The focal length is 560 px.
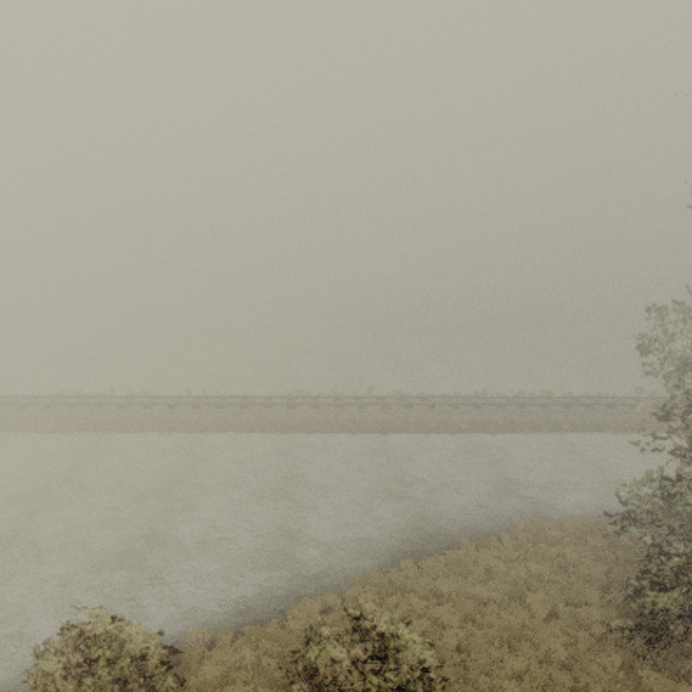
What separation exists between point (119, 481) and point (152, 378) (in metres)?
19.7

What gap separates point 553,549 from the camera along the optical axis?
18302 mm

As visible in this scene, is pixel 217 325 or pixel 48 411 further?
pixel 217 325

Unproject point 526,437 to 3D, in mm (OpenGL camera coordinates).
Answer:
(10258, -5435, -32043)

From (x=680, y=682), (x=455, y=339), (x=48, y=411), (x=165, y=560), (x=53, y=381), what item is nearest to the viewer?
(x=680, y=682)

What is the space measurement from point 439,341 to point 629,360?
60.4 ft

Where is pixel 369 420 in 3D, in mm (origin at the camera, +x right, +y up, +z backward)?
(1316, -4471, -32126)

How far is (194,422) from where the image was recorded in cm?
3089

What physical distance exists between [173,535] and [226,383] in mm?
22767

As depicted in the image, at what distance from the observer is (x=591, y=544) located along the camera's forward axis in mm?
19335

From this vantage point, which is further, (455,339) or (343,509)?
(455,339)

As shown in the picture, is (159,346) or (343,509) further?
(159,346)

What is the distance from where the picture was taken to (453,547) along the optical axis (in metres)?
19.3

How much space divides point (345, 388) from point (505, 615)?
27.2 m

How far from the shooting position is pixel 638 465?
28.4 meters

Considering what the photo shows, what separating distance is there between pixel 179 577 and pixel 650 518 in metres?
14.8

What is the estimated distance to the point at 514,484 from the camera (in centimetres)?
2523

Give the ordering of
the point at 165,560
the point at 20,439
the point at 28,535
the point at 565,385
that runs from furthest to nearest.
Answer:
the point at 565,385 > the point at 20,439 > the point at 28,535 > the point at 165,560

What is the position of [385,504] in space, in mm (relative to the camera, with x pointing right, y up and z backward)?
(1624, -6707, -22758)

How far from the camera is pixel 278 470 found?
85.2ft

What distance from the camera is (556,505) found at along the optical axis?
23199 mm
